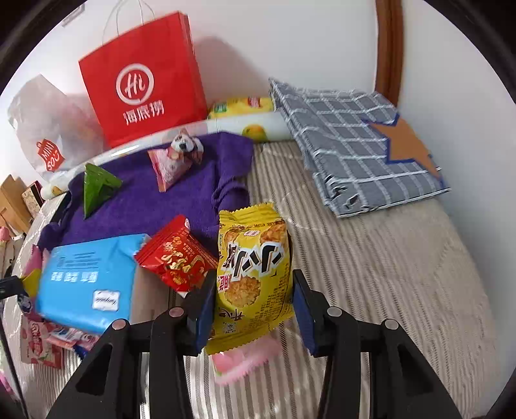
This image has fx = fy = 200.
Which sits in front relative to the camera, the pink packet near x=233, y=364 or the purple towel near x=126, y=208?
pink packet
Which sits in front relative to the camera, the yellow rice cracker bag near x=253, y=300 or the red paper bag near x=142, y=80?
yellow rice cracker bag
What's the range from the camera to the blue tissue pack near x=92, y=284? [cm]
10.9
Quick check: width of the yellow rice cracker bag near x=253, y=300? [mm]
39
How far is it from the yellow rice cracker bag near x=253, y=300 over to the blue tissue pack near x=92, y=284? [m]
0.127
